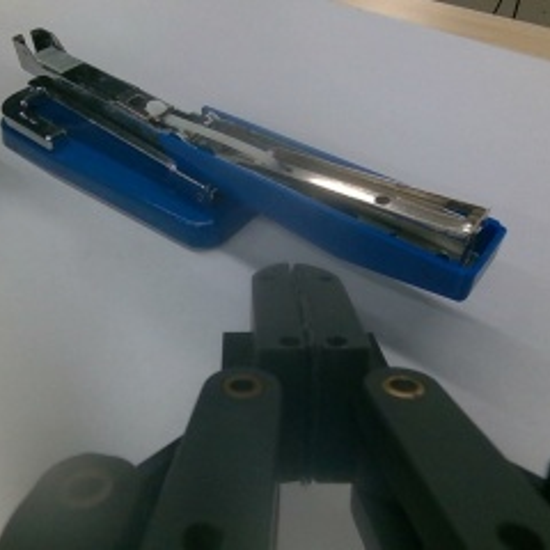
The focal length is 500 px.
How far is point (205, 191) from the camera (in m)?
0.174
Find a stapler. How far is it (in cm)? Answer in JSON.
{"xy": [195, 170], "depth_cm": 17.3}
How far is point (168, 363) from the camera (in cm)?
14.9
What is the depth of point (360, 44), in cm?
28.7
